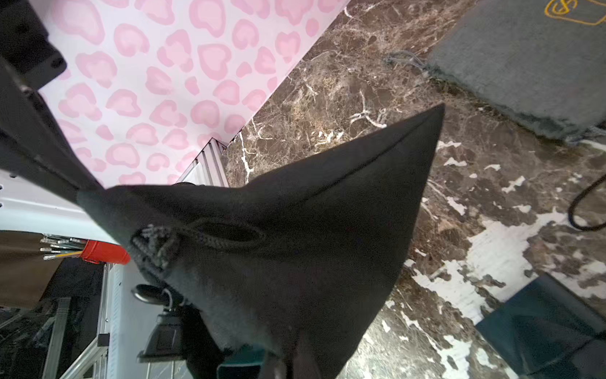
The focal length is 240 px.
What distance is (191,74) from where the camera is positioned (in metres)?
0.537

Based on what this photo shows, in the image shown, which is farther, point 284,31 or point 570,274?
point 284,31

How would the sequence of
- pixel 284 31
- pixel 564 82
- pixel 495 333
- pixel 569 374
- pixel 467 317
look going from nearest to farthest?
pixel 569 374, pixel 495 333, pixel 467 317, pixel 564 82, pixel 284 31

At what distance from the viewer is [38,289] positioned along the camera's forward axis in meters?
0.935

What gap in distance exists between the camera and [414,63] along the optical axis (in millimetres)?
370

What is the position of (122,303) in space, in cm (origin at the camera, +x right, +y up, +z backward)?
(-49.1, -28.8, -61.3)

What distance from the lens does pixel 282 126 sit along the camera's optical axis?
49.6 centimetres

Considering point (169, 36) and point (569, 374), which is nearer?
point (569, 374)

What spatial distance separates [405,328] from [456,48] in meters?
0.310

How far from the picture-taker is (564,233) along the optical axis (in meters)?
0.226

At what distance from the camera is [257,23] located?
1.763 feet

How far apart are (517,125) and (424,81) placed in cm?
12.4

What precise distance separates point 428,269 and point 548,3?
0.298 m

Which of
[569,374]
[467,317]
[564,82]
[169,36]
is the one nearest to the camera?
[569,374]

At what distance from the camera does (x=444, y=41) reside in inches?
12.96

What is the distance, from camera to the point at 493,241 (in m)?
0.249

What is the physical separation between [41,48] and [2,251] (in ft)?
3.997

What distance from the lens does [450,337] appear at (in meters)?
0.239

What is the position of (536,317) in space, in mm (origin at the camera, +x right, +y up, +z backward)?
(163, -85, -181)

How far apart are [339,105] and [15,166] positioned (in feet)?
1.306

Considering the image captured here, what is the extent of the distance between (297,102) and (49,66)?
397 mm

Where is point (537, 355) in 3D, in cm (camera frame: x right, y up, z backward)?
(15.8, -10.5, -17.2)

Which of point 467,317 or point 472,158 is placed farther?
point 472,158
